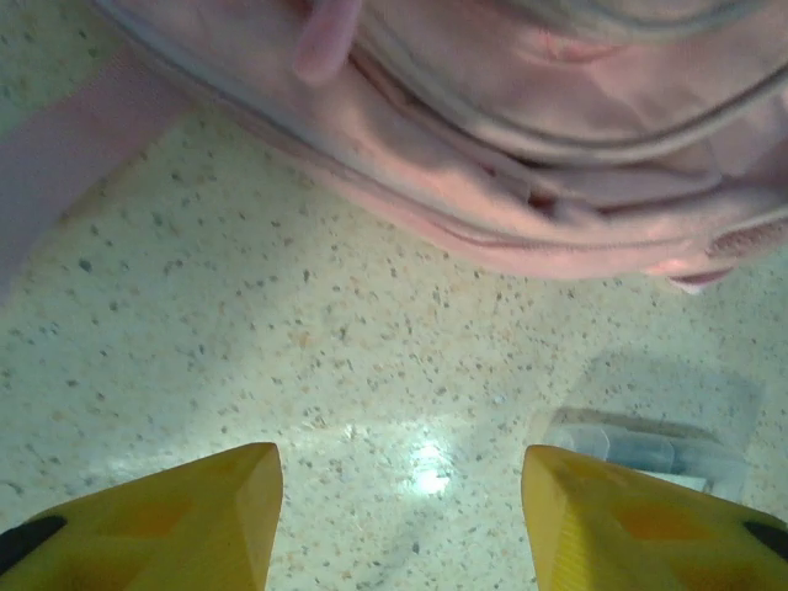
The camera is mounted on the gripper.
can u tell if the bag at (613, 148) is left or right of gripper The answer is right.
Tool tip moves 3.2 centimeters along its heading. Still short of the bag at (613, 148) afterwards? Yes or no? Yes
